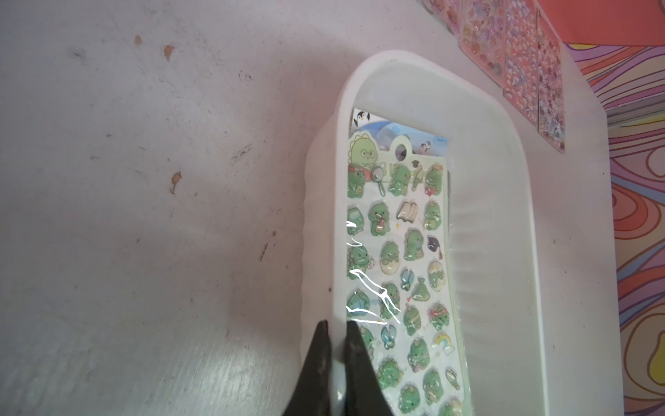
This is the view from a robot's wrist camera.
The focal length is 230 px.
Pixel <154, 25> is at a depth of 11.8 cm.
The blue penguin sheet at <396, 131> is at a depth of 16.6 cm.
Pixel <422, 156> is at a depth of 17.8 cm.
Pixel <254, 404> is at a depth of 12.5 cm.
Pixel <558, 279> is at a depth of 33.4 cm.
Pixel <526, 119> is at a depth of 33.0 cm.
